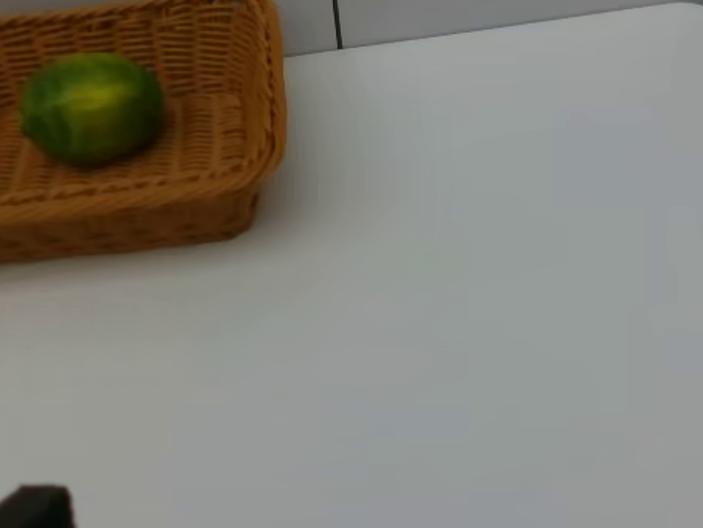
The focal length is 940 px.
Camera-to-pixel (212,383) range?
0.471 metres

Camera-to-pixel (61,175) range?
0.585 metres

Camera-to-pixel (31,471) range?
0.444 metres

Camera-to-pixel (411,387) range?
0.459 metres

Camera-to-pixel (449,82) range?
0.635 metres

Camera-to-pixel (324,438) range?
0.442 metres

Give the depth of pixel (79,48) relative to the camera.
0.624 metres

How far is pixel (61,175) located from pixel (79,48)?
0.094 metres

